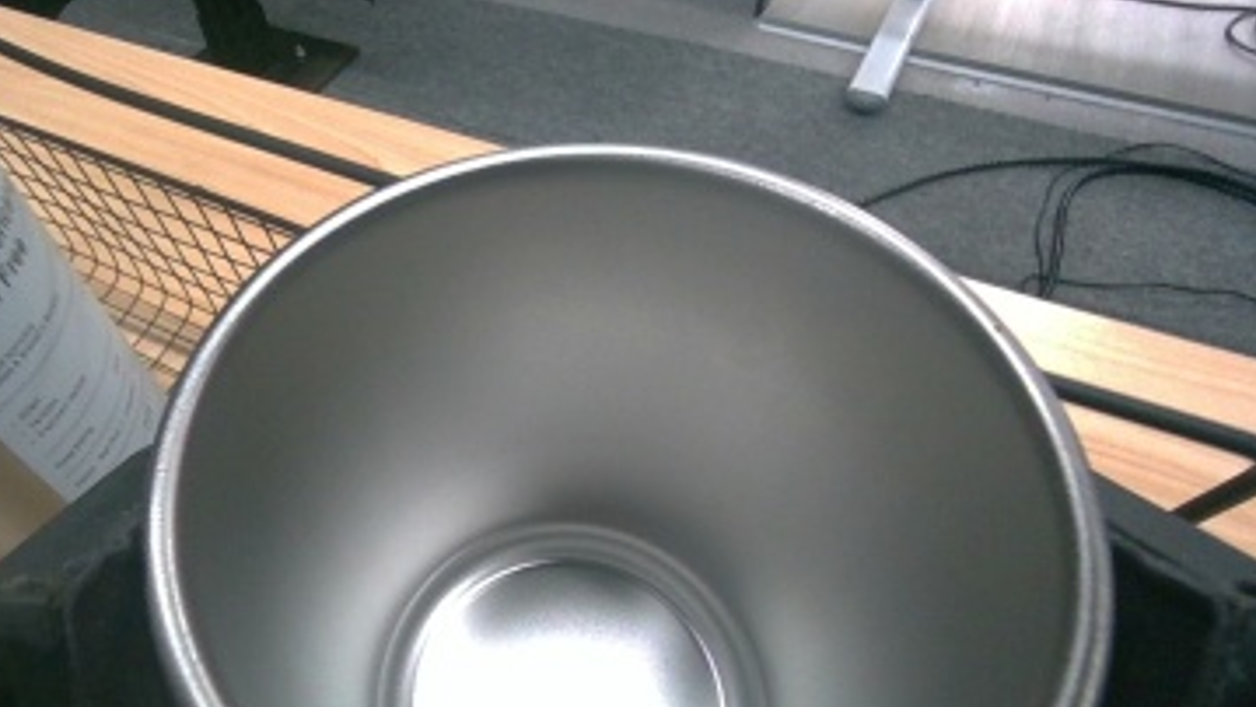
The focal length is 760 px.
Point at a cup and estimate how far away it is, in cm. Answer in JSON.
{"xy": [621, 523], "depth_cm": 11.4}
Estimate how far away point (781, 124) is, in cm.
134.3
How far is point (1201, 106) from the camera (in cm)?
132.3
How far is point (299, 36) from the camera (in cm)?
151.8
